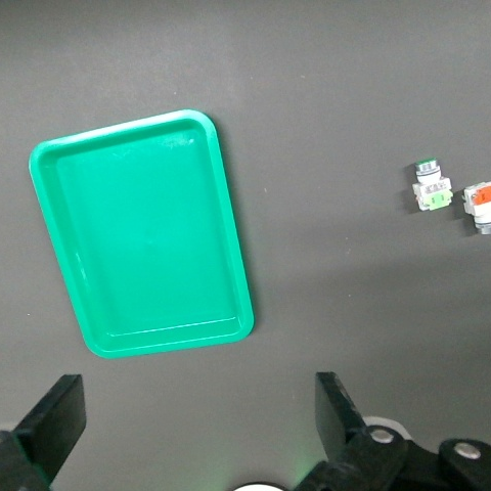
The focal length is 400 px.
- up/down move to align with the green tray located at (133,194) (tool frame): Up by 4.1 inches
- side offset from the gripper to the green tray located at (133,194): Left by 4.8 inches
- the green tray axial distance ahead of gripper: 16.1 inches
